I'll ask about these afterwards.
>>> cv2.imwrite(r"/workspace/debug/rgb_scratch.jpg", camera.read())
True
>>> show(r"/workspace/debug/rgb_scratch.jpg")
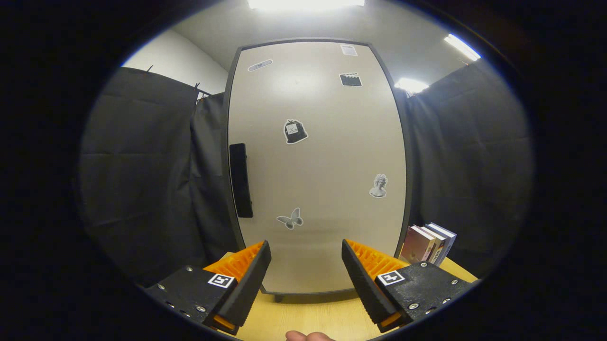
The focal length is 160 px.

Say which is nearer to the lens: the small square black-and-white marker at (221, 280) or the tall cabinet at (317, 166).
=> The small square black-and-white marker.
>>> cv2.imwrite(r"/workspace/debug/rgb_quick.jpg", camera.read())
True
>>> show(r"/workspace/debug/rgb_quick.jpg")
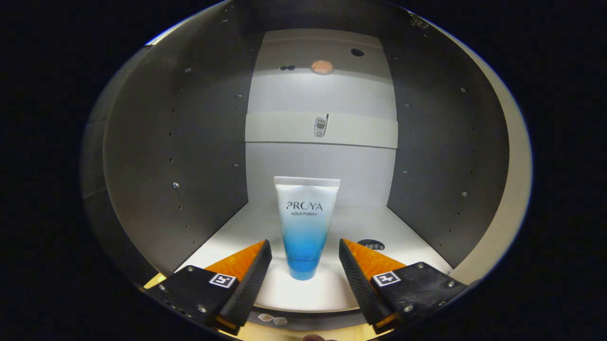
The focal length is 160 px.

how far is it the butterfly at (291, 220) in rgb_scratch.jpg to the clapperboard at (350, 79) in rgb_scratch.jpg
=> 34.0 centimeters.
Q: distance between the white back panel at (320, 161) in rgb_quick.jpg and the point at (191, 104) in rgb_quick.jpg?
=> 25.3 centimeters.
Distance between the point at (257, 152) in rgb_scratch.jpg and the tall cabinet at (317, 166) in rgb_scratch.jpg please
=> 10.8 centimeters.
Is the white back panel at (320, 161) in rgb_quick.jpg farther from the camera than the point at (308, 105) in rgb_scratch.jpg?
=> Yep.
